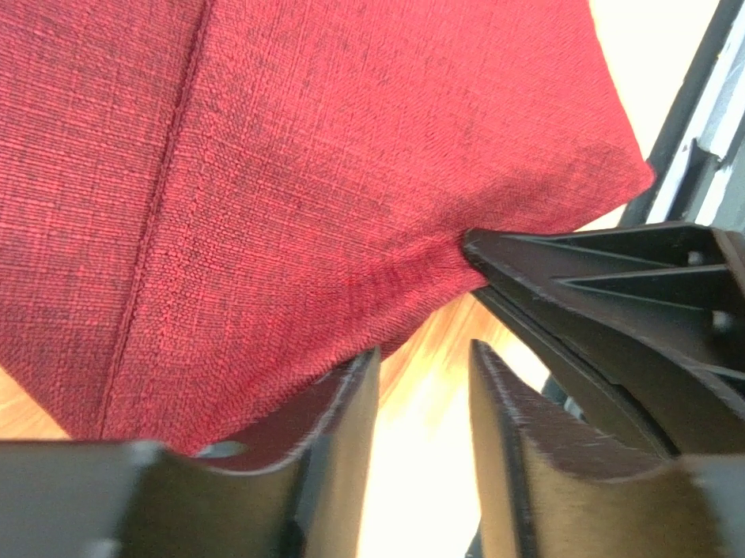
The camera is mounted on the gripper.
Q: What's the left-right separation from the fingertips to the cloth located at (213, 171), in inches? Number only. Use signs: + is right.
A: -2.1
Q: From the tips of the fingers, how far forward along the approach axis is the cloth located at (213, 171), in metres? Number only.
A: 0.025
